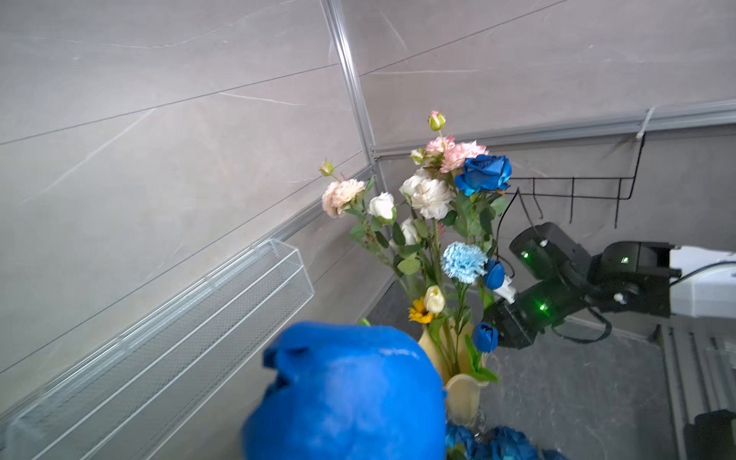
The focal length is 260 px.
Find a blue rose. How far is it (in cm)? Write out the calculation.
Location: (484, 173)
Edges: (480, 154), (485, 189)
Size in pixels = √((485 − 480)² + (189 − 154)²) = 35 px
Physical size ≈ 5.2 cm
Distance from the camera = focal length × physical size / size in pixels = 260 × 5.2 / 35 = 38.6 cm
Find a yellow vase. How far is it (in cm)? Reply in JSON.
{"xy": [462, 394], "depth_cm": 45.0}
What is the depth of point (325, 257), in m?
0.79
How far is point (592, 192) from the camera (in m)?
0.57
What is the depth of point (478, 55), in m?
0.58
